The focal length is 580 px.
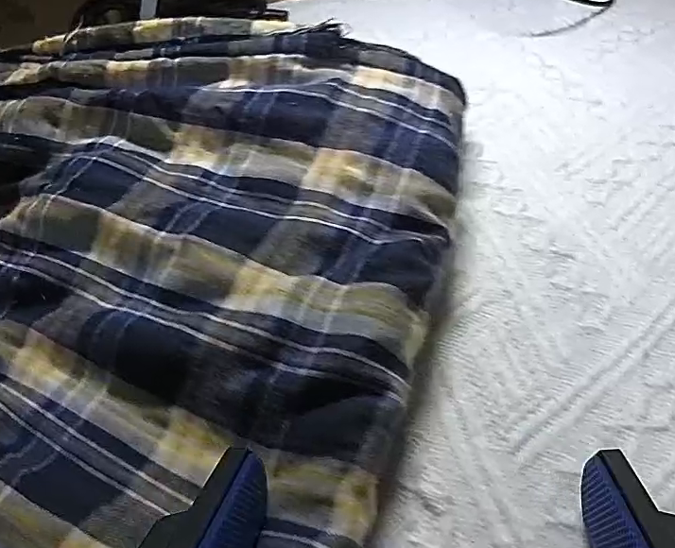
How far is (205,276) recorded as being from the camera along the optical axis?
142 millimetres

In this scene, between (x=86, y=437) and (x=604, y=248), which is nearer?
(x=86, y=437)

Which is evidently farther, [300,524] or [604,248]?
[604,248]

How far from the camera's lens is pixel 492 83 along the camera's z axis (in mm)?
240

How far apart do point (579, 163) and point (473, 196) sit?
0.137 ft

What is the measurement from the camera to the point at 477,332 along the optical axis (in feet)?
0.487

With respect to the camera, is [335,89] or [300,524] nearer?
[300,524]

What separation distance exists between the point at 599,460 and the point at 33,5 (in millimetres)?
444

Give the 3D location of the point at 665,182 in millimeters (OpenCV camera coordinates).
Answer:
(110, -33, 175)

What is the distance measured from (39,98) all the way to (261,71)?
0.269 ft

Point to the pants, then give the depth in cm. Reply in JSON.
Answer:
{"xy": [165, 231], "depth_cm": 15.3}

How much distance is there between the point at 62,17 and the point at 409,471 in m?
0.399

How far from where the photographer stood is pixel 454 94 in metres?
0.190

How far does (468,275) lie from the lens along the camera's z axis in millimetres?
163

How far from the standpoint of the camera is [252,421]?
12.1 cm

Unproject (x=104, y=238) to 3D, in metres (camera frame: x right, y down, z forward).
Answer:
(-0.065, -0.010, 0.154)

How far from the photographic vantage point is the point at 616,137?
0.648 ft

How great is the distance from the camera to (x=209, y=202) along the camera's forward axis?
15.9 centimetres
